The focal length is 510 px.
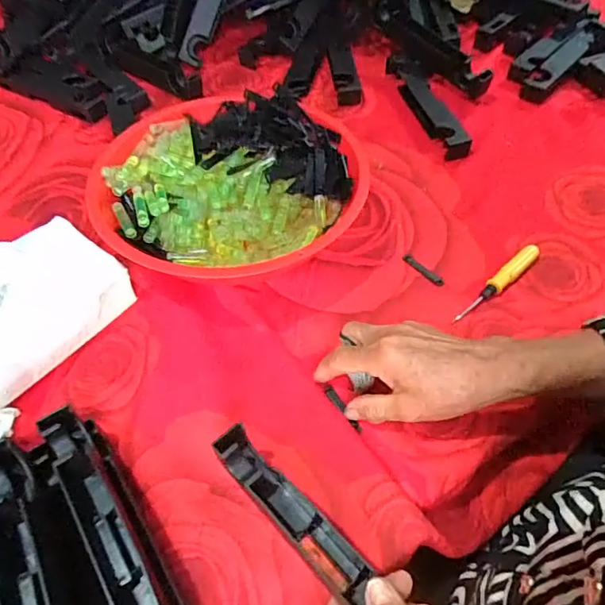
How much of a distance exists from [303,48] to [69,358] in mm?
524

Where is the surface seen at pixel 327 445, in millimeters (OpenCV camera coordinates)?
(19, 109, 386)

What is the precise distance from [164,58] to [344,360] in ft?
1.761

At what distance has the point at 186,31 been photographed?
702mm

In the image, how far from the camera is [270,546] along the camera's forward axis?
0.342m

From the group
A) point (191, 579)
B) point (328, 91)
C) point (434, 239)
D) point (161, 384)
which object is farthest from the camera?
point (328, 91)

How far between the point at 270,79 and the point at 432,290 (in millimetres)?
396

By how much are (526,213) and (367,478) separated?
1.106 ft

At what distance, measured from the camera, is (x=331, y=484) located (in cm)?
36.5

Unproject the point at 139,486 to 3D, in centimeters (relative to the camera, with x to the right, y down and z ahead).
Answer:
(-11.8, 13.3, 36.5)

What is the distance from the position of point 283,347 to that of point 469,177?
0.993 feet

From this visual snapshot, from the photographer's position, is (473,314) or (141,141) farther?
(141,141)

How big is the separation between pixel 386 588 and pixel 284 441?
0.141 meters

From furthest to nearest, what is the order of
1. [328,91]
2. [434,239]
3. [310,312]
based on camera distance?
[328,91] > [434,239] > [310,312]

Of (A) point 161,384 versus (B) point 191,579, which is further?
(A) point 161,384

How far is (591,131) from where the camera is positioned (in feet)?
2.024

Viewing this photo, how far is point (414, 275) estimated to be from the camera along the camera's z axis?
48.0 centimetres

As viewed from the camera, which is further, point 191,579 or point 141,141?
point 141,141

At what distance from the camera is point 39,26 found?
71.0 cm

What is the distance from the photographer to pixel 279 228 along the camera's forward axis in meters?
0.485

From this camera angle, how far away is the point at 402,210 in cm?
53.7

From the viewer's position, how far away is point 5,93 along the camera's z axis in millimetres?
693

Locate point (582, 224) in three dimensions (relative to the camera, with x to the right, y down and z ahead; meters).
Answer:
(0.289, -0.081, 0.523)
